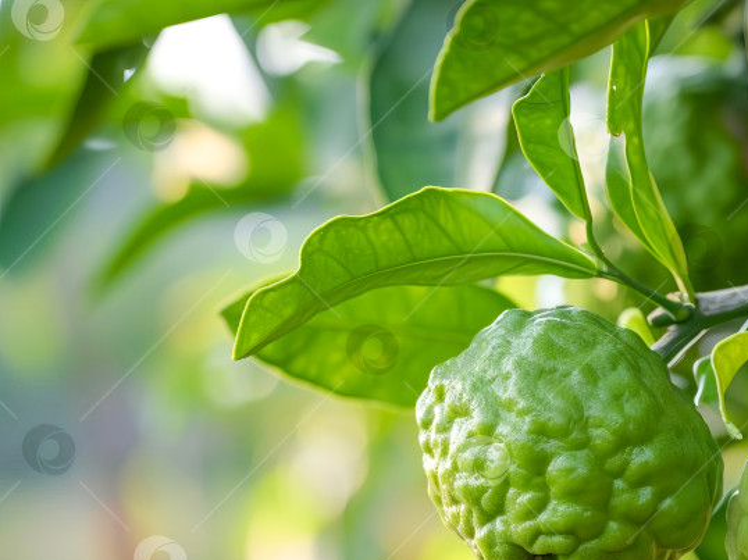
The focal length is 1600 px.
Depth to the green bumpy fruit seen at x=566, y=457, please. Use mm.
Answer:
approx. 266 millimetres
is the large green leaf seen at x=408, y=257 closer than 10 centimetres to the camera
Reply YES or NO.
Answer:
NO
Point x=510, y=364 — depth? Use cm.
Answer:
approx. 27.4 centimetres
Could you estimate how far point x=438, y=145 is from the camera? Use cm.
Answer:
approx. 37.8 centimetres
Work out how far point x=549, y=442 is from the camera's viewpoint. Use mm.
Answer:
approx. 266 millimetres
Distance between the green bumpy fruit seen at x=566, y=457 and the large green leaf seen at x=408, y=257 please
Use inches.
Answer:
approx. 1.8 inches
